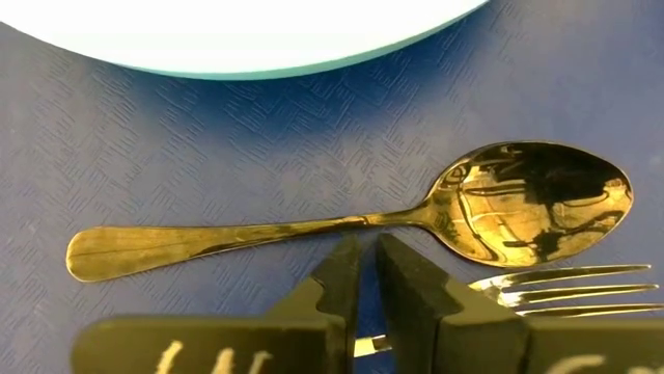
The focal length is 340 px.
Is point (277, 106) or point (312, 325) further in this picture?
point (277, 106)

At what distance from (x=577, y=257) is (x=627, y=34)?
3.27 inches

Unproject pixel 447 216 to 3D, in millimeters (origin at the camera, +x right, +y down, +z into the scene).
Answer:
(36, 9, 106)

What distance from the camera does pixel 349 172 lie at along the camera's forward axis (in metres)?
0.113

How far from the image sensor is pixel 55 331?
10.7cm

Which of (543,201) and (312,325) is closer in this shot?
(312,325)

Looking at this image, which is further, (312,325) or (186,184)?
(186,184)

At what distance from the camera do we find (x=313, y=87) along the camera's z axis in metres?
0.120

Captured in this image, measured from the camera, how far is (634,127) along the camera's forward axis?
0.112 meters

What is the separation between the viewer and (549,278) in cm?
10.3

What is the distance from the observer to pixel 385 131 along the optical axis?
11.6cm

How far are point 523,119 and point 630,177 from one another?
3.8 cm

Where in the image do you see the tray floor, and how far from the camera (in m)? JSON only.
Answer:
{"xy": [156, 145], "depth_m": 0.118}

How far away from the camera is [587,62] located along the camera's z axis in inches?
4.61

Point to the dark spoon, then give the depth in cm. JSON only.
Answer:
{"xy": [342, 223], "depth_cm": 10.7}

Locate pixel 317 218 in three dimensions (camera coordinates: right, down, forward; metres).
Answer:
(-0.005, 0.010, 0.111)

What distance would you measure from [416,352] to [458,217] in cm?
4.9

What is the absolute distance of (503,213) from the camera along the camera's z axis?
10.5 cm

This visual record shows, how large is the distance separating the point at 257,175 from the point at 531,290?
0.313 ft
